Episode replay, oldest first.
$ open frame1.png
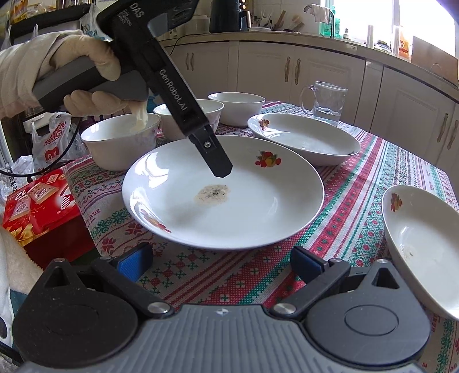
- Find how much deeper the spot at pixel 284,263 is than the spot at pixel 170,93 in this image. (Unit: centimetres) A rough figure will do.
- 2 cm
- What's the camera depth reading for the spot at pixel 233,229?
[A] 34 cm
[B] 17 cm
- B
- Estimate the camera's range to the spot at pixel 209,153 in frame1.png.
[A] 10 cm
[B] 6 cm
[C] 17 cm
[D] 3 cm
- C
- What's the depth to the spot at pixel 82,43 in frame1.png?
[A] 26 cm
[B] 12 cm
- B
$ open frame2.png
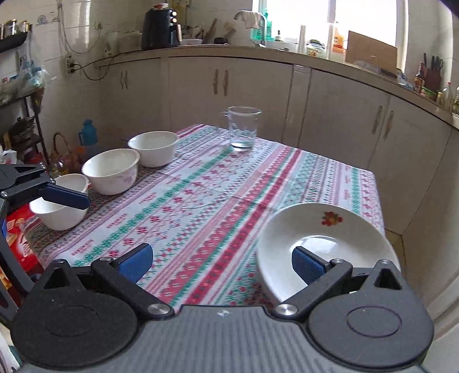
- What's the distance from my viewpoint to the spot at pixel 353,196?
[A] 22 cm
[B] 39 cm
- B
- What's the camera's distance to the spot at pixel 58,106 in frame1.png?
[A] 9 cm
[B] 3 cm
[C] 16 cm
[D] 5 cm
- C
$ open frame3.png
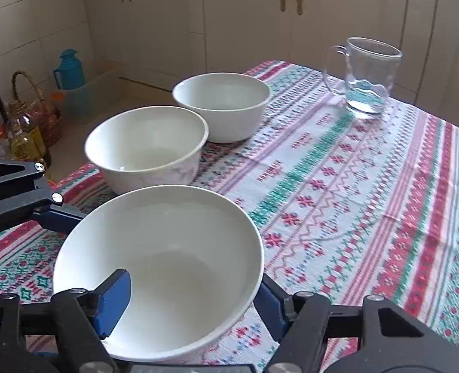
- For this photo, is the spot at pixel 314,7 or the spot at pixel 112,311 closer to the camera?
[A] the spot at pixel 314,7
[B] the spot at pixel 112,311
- B
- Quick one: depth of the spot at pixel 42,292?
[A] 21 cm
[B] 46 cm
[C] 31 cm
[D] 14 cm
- A
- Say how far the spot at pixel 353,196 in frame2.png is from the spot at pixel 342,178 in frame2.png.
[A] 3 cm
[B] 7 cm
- B
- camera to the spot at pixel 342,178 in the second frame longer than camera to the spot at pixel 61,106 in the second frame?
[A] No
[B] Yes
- A
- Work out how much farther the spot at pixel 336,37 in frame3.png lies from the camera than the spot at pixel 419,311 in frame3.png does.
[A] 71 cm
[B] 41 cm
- A
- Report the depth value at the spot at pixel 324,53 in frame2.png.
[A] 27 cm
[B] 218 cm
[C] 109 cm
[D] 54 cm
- C
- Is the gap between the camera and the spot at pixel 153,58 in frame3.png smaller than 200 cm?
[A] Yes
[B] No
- A
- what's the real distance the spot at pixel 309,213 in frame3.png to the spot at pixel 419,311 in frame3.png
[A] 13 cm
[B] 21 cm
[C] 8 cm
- A
